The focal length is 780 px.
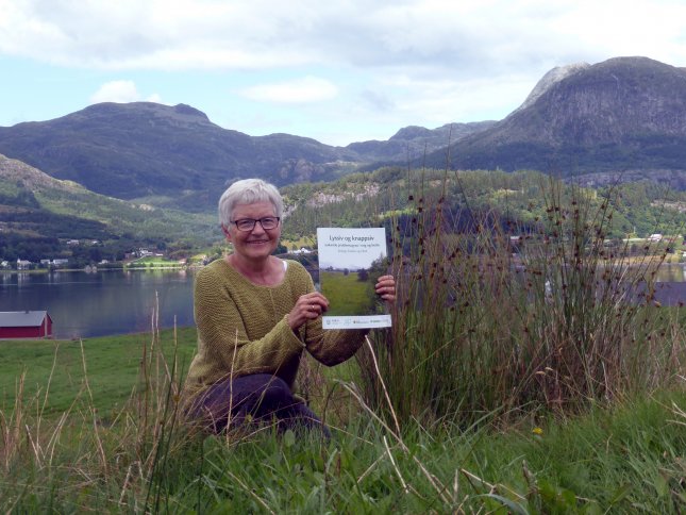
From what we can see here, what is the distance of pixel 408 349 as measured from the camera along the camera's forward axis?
11.5ft

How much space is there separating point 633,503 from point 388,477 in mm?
722

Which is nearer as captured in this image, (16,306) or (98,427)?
(98,427)

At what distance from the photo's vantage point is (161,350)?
2976mm

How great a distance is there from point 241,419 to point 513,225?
7.97ft

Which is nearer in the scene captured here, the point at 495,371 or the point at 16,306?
the point at 495,371

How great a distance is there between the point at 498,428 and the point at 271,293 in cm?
118

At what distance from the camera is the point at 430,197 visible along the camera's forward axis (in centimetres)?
447

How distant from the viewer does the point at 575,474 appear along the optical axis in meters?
2.46

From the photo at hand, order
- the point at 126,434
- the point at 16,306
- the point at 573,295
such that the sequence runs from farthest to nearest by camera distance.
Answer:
the point at 16,306
the point at 573,295
the point at 126,434

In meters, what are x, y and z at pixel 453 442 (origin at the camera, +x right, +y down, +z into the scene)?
(0.41, 0.69, 2.90)

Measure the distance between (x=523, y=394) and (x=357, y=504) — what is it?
1930mm

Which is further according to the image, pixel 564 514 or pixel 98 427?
pixel 98 427

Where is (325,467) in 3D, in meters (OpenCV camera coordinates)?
(-0.05, 0.66, 2.43)

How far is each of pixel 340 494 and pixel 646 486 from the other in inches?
36.6

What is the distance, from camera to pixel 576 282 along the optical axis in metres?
4.05

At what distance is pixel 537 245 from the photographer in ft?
14.7

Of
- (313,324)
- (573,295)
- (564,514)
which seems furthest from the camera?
(573,295)

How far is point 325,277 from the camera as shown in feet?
10.5

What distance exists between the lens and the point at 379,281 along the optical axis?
127 inches

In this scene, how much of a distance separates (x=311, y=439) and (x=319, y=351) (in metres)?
0.62

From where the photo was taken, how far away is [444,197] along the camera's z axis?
4.08 m

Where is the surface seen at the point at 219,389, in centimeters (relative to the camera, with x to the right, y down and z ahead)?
(-52, 56, 329)
